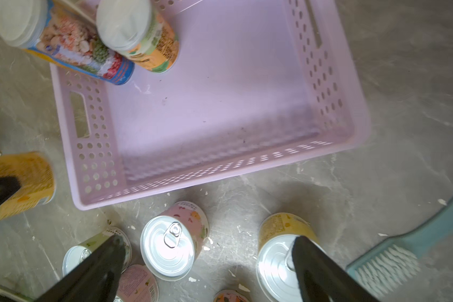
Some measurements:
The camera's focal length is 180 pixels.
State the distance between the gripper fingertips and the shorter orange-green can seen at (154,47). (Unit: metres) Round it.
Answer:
0.23 m
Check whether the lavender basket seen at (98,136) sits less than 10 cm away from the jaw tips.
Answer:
No
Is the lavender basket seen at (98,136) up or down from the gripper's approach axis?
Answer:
Down
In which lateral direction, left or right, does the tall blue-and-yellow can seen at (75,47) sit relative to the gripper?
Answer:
Left
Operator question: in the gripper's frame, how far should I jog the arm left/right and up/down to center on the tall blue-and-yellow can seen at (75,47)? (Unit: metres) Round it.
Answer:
Left by 0.16 m / up by 0.09 m
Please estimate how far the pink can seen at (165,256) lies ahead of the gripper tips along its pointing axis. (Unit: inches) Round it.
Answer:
3 in
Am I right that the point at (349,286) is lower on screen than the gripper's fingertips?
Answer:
Yes
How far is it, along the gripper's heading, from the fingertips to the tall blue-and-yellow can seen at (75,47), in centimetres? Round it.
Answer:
19 cm
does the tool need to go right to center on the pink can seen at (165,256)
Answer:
No
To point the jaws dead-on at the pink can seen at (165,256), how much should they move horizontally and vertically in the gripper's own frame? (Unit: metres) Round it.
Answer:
Left by 0.05 m / down by 0.13 m
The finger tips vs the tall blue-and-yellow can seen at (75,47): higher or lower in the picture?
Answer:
Lower
